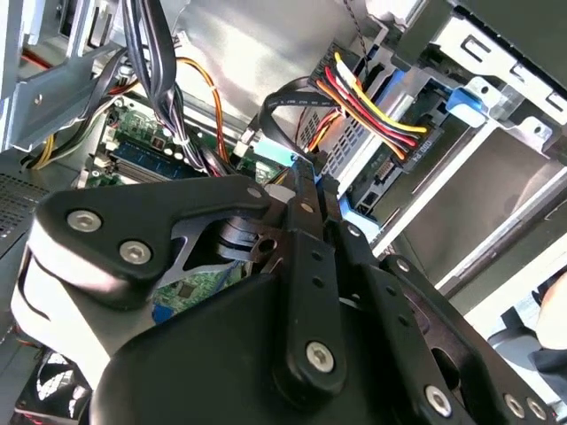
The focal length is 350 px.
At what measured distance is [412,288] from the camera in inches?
4.20

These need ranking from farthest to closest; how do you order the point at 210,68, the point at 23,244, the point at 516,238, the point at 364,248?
1. the point at 210,68
2. the point at 23,244
3. the point at 516,238
4. the point at 364,248

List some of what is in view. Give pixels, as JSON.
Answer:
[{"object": "thin black cable", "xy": [292, 101]}]

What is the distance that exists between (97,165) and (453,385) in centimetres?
29.5

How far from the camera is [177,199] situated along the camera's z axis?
92 mm

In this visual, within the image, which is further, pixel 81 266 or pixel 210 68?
pixel 210 68

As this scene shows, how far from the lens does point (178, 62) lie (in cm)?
26.4

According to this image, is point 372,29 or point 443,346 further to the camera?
point 372,29

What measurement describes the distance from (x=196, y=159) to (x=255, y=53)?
0.342 feet

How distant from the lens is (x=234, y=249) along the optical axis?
110 millimetres

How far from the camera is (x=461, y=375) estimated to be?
0.089 m

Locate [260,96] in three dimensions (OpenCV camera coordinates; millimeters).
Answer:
(-19, -98, 304)

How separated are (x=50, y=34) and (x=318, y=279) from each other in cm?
28.1

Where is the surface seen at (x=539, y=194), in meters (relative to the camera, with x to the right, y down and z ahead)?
(0.125, -0.008, 0.169)

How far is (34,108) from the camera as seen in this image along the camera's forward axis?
0.535 ft

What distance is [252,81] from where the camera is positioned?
29.5 cm

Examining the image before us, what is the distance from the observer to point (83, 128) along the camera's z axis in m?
0.292

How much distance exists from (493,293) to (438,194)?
90 millimetres
